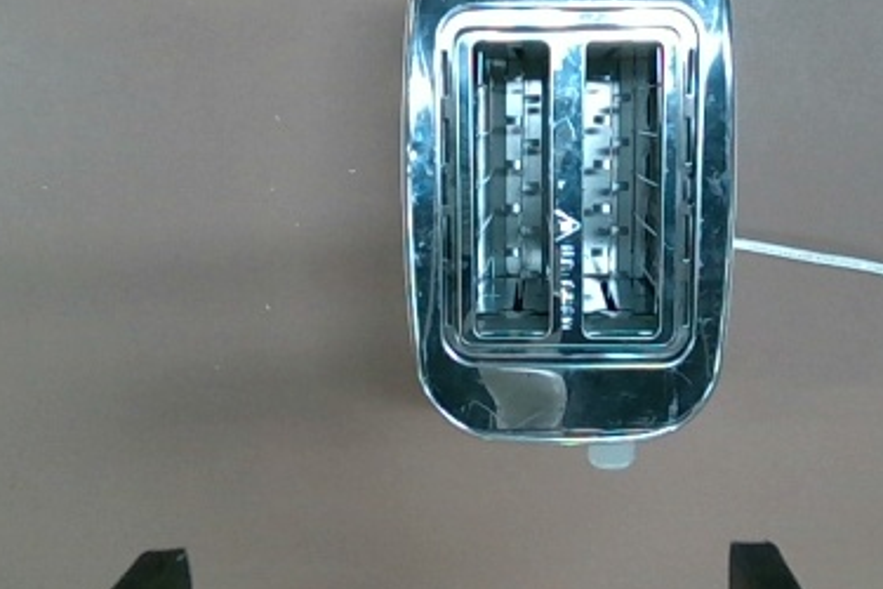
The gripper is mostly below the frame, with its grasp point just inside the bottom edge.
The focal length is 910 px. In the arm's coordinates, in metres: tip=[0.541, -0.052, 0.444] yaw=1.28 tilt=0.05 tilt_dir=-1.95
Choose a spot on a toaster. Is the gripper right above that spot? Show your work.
Toaster: at (563, 215)
Going straight down, the gripper lands at: (522, 283)
Error right in the image ≈ 0.021 m
Error up in the image ≈ 0.035 m
Image right, in the arm's axes = (cos(yaw), sin(yaw)) = (cos(1.28), sin(1.28)) = (0.287, 0.958)
Image up, in the arm's axes = (-sin(yaw), cos(yaw)) = (-0.958, 0.287)
Move = error right · image right + error up · image up = 0.021 · (0.287, 0.958) + 0.035 · (-0.958, 0.287) = (-0.028, 0.030) m
Target = tip + move = (0.541, -0.052) + (-0.028, 0.030) = (0.513, -0.022) m
Length of the move = √((-0.028)² + 0.030²) = 0.041 m
Lined up (within 0.02 m)? 0.041 ≥ 0.02, so no
